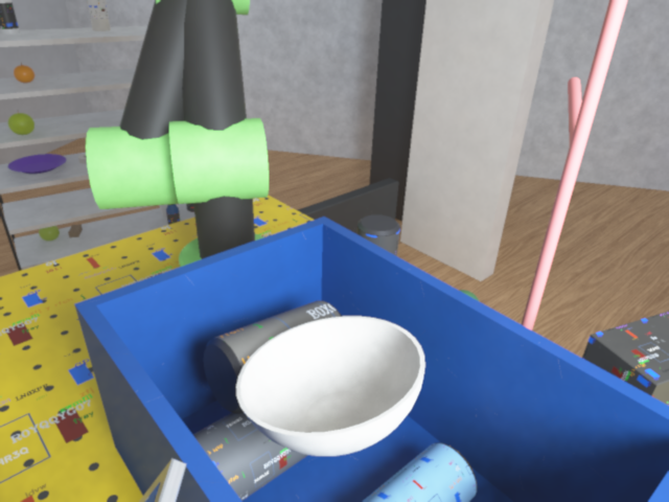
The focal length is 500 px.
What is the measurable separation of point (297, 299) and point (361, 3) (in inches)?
95.40

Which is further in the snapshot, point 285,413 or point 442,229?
point 442,229

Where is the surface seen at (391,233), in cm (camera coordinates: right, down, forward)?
(6.9, -2.1, 60.5)

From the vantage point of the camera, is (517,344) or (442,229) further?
(442,229)

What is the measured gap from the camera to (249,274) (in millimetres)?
495

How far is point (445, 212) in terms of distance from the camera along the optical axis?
74.31 inches

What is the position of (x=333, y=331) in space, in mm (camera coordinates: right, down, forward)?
(0, 68, 430)

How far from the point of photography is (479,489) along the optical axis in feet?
1.491

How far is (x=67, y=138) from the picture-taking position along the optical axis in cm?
173.0

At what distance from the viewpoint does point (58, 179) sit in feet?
5.826

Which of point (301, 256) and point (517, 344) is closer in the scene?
point (517, 344)

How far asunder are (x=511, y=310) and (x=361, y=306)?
1.337 metres

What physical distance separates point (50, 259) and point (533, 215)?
208.0 cm

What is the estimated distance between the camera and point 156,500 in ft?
0.795

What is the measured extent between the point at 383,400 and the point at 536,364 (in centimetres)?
12.0

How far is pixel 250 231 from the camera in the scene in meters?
0.711

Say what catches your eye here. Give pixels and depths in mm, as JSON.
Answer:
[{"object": "bowl", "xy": [331, 384], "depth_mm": 418}]

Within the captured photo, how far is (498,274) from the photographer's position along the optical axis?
1.921 m
